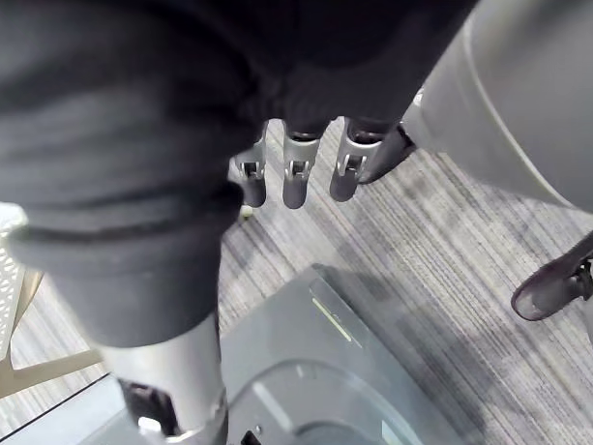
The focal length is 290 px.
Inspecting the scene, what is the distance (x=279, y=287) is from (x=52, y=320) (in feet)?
2.656

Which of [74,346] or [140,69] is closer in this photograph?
[140,69]

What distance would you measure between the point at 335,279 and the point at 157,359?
1.888ft

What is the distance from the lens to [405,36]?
0.211 ft

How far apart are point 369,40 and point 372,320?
0.609 m

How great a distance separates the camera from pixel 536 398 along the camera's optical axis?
0.538m

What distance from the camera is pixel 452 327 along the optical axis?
566mm

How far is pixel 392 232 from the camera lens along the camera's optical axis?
580mm

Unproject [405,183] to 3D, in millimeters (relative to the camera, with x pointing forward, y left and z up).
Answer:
(567, -206, 73)

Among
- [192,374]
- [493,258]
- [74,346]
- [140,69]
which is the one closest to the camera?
[140,69]

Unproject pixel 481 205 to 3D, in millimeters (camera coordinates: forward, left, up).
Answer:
(540, -330, 29)

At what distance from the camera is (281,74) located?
0.064 metres

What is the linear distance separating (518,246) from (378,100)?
0.587m

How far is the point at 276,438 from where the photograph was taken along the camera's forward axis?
0.236m

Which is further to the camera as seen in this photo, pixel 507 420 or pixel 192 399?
pixel 507 420

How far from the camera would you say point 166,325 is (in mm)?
57

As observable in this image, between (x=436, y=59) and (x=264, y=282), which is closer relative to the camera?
(x=436, y=59)

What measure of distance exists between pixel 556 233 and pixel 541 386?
0.282 m

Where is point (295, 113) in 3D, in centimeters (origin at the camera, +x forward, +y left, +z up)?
(8.0, 0.0, 2.9)

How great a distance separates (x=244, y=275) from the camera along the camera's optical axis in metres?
0.674

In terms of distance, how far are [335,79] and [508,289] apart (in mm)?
619

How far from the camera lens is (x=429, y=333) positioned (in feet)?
1.893

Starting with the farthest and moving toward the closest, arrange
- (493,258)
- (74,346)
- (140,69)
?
(74,346), (493,258), (140,69)
